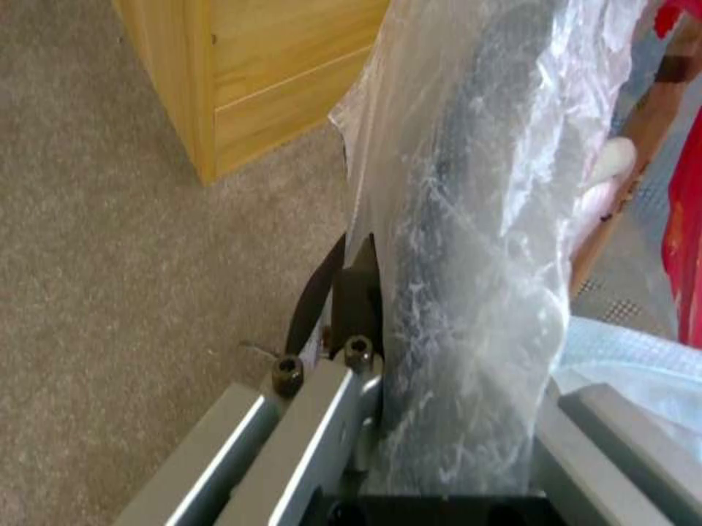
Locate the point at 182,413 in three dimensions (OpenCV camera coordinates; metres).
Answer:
(-0.165, 0.111, 0.353)

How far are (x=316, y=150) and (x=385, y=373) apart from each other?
0.440 m

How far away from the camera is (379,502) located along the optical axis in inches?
2.75

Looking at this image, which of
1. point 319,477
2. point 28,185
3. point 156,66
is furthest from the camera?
point 156,66

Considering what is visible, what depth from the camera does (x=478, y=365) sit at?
8.2 cm

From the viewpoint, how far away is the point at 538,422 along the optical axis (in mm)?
79

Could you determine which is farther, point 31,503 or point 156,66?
point 156,66

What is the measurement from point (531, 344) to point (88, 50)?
578mm

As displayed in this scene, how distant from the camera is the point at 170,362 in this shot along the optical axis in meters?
0.366

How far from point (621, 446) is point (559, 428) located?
0.043 ft

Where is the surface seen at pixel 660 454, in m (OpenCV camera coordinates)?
(0.064, 0.029, 0.072)

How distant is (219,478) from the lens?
75mm

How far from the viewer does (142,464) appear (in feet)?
1.086

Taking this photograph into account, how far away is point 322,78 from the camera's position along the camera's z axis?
1.538ft

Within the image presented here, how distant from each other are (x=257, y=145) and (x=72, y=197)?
20.9 centimetres

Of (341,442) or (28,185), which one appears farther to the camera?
(28,185)

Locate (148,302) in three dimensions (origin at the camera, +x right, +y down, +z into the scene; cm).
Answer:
(-21.2, 3.0, 37.8)

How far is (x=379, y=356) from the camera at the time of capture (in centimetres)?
10.0

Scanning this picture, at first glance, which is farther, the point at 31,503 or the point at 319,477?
the point at 31,503

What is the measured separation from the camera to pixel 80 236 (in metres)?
0.379

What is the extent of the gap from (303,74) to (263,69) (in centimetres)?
5.0

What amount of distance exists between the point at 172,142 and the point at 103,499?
305 millimetres

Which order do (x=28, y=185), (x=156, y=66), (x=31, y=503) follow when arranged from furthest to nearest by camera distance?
(x=156, y=66) > (x=28, y=185) > (x=31, y=503)
